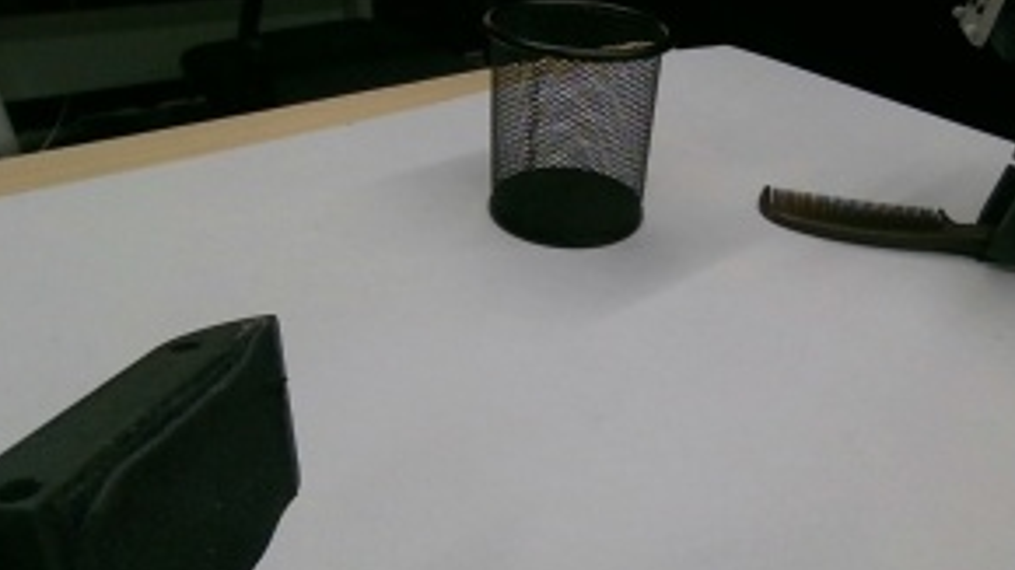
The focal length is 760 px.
Query: Check the length of the cup at (579, 96).
Result: 126 mm
Query: I'd like to know the width of the cup at (579, 96).
Result: 75 mm
Query: Depth estimate for the cup at (579, 96), please.
Result: 339 mm
